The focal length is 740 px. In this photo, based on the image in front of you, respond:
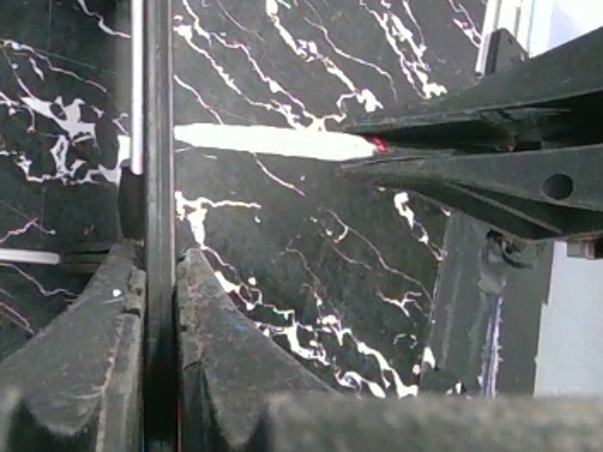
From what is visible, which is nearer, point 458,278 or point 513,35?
point 458,278

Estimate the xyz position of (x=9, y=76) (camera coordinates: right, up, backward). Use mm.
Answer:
(-132, 68, -317)

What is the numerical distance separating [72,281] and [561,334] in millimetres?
435

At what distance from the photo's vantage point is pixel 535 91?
0.24 meters

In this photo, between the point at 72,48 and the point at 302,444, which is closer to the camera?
the point at 302,444

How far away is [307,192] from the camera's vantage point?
1.471 feet

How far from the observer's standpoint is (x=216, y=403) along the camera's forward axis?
7.2cm

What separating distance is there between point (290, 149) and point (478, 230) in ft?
1.10

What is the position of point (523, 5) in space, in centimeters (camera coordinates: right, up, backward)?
(20.4, 20.8, -72.4)

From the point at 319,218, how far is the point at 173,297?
0.34m

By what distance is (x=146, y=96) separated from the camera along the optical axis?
0.12m

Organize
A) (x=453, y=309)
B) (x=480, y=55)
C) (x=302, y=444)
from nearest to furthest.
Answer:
(x=302, y=444) → (x=453, y=309) → (x=480, y=55)

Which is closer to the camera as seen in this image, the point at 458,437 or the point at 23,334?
the point at 458,437

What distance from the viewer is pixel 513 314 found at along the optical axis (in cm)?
58.5

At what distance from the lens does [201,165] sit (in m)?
0.39

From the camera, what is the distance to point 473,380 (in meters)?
0.53

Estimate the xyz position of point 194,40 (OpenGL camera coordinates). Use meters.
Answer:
(-0.060, 0.104, -0.407)

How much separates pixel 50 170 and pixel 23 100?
3.5cm

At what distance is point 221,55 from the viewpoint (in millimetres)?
420

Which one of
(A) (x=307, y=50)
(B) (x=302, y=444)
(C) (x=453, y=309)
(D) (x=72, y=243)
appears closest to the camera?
(B) (x=302, y=444)

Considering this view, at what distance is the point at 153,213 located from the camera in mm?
121

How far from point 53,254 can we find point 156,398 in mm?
223

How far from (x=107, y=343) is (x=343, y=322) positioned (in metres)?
0.36
